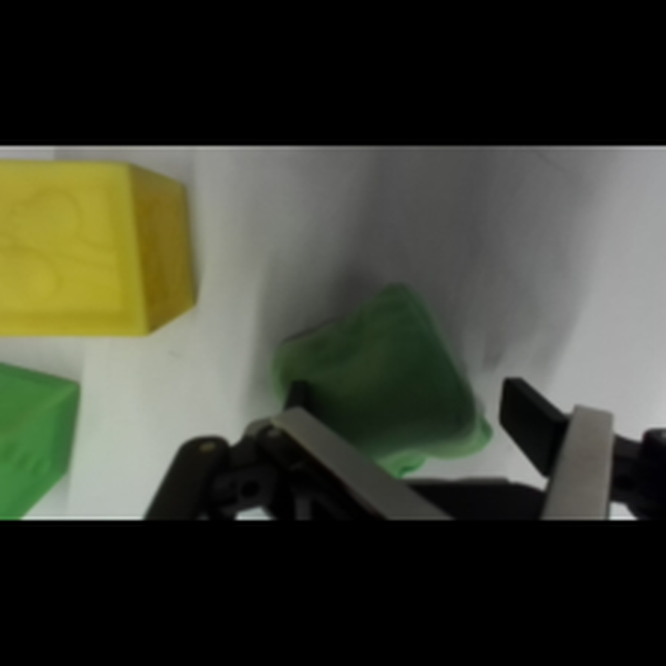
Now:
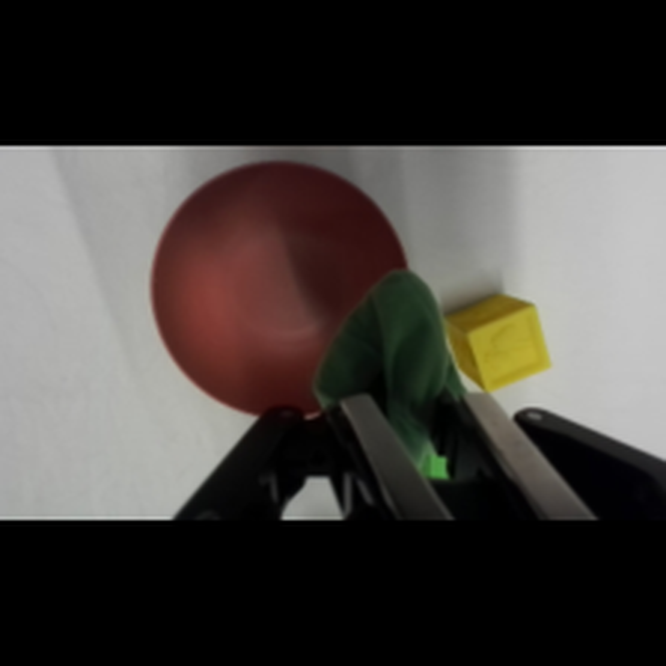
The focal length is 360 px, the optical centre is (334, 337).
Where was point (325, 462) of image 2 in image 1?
on the gripper
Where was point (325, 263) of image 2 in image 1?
out of view
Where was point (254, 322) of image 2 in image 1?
out of view
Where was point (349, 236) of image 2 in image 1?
out of view
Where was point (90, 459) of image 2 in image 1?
out of view
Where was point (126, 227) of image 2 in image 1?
out of view
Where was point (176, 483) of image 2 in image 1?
out of view
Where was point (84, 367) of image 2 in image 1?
out of view
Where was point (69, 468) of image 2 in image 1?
out of view
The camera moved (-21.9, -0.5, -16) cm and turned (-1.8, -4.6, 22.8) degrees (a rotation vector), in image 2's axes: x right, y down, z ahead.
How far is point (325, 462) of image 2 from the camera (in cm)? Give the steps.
Same point in image 1: it moves with the camera, so can't triangulate
Depth ≈ 10.8 cm
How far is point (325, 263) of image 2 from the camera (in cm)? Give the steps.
Same point in image 1: out of view, so can't triangulate
Depth ≈ 29.4 cm
